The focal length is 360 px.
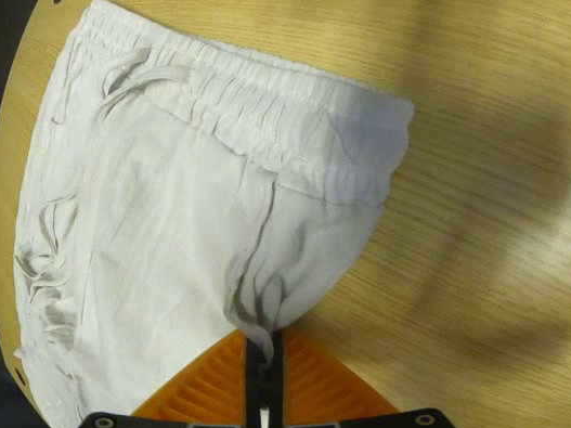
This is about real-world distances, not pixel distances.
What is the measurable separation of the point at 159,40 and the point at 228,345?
0.651ft

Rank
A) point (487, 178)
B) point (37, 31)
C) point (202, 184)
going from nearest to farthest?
point (487, 178) → point (202, 184) → point (37, 31)

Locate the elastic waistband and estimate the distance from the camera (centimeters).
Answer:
(256, 98), 14.7 centimeters

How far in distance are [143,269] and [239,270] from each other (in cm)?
7.5

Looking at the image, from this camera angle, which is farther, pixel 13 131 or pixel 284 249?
pixel 13 131

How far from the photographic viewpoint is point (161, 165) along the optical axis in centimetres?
17.8

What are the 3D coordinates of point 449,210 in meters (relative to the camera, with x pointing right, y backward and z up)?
(0.063, -0.124, 0.000)

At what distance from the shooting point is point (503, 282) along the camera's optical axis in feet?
0.374

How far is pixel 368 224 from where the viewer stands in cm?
13.3

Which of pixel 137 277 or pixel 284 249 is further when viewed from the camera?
pixel 137 277

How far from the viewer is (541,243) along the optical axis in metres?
0.106

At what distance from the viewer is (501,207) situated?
4.46 inches

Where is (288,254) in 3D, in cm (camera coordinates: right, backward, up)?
(0.1, -14.0, -1.9)

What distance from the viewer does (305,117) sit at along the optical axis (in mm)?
135

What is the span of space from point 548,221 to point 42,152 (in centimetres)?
37.9

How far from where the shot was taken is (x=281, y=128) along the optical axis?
14.0 centimetres

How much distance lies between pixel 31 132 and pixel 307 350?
0.384 meters

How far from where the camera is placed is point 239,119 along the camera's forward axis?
0.494 ft
